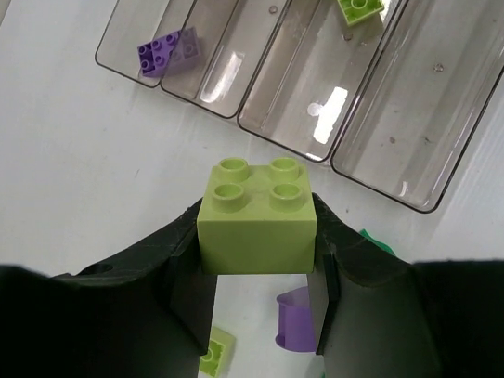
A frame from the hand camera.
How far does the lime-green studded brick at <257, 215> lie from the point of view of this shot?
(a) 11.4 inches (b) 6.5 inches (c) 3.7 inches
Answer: (c)
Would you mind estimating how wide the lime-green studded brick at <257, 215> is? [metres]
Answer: 0.031 metres
